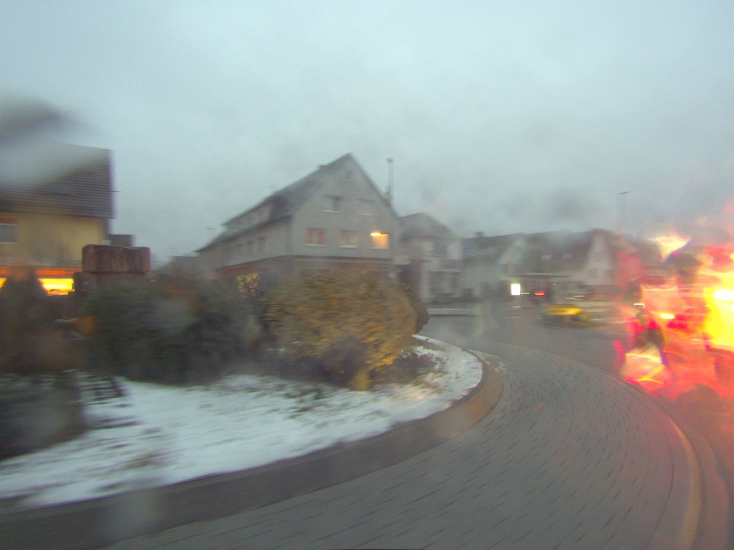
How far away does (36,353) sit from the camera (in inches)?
213

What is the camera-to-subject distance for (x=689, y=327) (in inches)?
357

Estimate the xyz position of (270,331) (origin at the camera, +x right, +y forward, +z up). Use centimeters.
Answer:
(-130, 613, -73)

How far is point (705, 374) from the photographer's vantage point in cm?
888

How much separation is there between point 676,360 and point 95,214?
32706mm

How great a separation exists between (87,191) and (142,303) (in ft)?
99.7

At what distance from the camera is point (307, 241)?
37225 millimetres

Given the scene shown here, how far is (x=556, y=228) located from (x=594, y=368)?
1236cm

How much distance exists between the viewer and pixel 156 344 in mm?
5463

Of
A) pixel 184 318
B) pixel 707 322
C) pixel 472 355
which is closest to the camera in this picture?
pixel 184 318

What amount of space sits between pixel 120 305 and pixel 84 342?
583 millimetres

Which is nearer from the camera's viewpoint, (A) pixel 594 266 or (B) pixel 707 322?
(B) pixel 707 322

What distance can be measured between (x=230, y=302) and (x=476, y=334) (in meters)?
8.27

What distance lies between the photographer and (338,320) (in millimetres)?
5685

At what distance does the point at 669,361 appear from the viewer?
918 cm

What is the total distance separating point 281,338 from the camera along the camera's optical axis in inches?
238

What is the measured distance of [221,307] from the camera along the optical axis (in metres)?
6.42

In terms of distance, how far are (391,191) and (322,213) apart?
13.3 meters

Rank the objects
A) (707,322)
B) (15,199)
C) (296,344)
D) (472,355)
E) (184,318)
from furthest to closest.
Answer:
(15,199) > (707,322) > (472,355) > (296,344) > (184,318)

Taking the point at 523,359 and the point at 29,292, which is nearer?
the point at 29,292

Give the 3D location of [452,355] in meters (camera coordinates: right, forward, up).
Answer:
(1.54, 8.12, -1.40)

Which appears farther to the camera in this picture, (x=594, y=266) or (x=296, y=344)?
(x=594, y=266)

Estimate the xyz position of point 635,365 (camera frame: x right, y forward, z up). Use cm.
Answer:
(520, 860, -170)
